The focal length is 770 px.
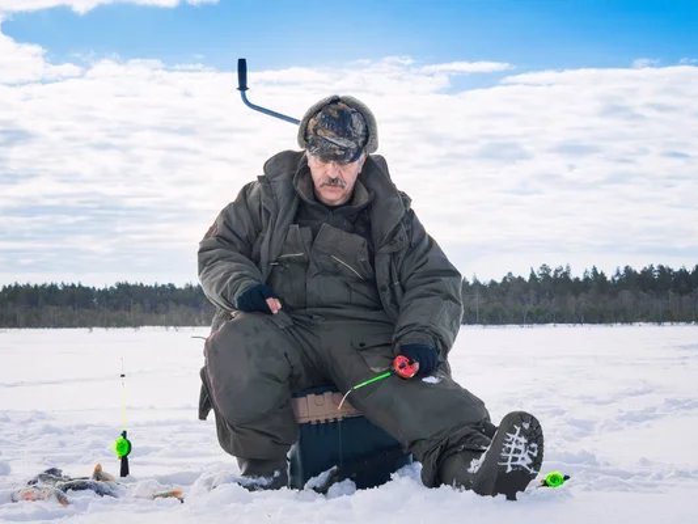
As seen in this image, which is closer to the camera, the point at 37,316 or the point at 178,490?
the point at 178,490

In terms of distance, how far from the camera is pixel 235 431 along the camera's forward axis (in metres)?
2.90

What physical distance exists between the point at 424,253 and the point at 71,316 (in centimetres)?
6053

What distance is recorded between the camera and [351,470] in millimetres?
2959

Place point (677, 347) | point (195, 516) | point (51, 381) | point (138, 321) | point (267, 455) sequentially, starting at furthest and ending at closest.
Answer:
point (138, 321)
point (677, 347)
point (51, 381)
point (267, 455)
point (195, 516)

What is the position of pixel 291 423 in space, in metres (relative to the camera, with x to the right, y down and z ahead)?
(-0.22, 0.61, 2.89)

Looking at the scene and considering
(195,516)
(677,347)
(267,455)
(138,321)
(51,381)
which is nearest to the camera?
(195,516)

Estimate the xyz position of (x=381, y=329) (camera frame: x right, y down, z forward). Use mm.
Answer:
(132, 272, 3107)

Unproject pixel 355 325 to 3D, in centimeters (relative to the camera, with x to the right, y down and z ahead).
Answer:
(3, 25, 307)

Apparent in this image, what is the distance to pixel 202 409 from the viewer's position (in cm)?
314

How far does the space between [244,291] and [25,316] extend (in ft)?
205

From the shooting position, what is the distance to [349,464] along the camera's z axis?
9.73ft

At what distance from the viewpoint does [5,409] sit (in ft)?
21.1

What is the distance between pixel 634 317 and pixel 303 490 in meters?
64.5

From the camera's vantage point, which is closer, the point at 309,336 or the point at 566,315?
the point at 309,336

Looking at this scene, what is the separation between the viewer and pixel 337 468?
2.95 metres

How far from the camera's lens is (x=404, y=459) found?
307 centimetres

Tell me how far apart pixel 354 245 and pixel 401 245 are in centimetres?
19

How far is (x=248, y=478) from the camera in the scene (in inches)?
114

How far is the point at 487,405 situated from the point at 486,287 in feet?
241

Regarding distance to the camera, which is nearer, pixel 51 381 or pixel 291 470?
pixel 291 470

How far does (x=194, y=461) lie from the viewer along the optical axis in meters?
4.00

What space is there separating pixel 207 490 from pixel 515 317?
64838mm
